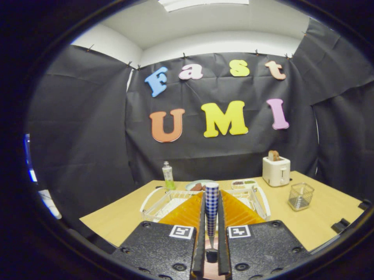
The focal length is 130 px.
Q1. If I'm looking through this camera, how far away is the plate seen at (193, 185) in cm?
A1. 80.1

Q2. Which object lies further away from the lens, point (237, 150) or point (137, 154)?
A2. point (137, 154)

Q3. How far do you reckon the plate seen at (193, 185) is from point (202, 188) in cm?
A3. 9.1

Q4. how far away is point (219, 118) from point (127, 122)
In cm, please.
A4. 85.4

